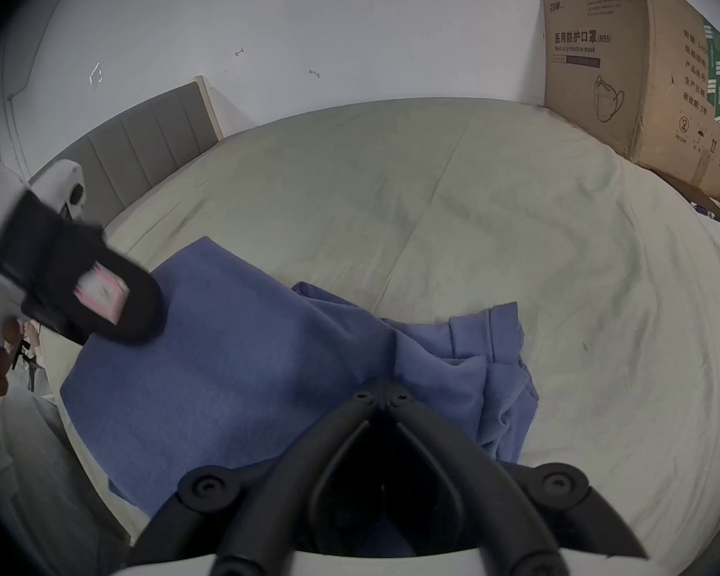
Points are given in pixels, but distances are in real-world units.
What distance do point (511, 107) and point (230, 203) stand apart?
0.821m

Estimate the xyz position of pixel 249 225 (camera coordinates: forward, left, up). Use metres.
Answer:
(0.264, 0.126, 0.070)

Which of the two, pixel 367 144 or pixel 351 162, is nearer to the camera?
pixel 351 162

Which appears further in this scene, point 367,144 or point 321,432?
point 367,144

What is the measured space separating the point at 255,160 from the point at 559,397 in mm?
580

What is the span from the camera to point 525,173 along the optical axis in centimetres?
24.4

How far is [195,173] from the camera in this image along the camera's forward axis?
22.19 inches

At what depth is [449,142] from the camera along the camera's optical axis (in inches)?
13.29

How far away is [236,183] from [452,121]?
0.447 metres

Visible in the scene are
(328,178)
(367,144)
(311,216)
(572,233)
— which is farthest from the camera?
(367,144)

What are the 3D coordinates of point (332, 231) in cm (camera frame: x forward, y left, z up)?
(22.1, 2.5, 5.0)

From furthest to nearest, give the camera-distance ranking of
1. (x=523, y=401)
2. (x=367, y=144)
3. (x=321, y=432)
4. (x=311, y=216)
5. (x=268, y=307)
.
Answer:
(x=367, y=144)
(x=311, y=216)
(x=268, y=307)
(x=523, y=401)
(x=321, y=432)

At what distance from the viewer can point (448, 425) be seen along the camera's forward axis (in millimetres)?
71

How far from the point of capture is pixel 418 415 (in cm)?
7.9

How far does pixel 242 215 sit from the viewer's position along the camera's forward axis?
285 millimetres

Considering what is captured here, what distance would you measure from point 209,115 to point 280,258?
129.6cm

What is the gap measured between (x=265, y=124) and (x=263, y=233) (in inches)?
39.71

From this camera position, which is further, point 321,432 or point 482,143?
point 482,143

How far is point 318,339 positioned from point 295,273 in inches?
3.00

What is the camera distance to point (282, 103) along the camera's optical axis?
897 mm

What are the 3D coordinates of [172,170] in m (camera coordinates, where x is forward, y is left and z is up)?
(0.802, 0.805, 0.477)

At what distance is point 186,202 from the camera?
392 mm

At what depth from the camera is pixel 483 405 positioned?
10.1 cm
